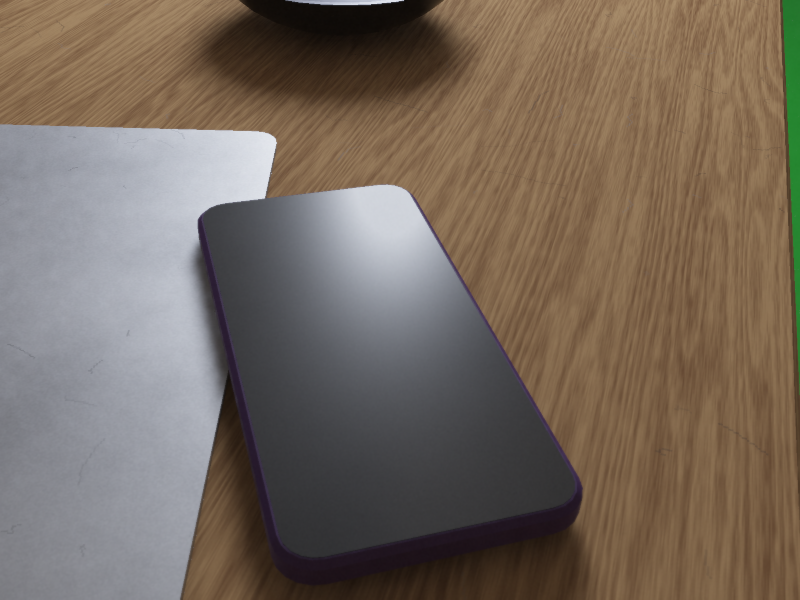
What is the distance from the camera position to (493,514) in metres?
0.21

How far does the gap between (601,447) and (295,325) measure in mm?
88

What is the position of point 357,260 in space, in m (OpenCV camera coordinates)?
(-0.013, -0.012, 0.289)

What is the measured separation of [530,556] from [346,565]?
4.3cm

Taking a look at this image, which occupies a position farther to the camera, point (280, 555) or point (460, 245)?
point (460, 245)

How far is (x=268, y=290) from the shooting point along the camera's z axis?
0.28 meters

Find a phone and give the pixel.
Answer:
[373, 389]

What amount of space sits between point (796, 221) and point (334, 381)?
1.43 m

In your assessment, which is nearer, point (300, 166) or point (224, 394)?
point (224, 394)

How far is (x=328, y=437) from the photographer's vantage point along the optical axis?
9.01 inches

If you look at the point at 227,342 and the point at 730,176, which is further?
the point at 730,176

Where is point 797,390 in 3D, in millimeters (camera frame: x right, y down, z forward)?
(111, 25, 266)

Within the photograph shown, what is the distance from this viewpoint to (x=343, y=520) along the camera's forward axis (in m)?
0.21

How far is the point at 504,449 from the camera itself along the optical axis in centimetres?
22.8

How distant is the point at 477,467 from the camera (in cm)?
22.3

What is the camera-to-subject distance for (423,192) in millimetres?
344

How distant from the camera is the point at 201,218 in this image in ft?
1.00

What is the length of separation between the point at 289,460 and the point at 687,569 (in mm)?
94
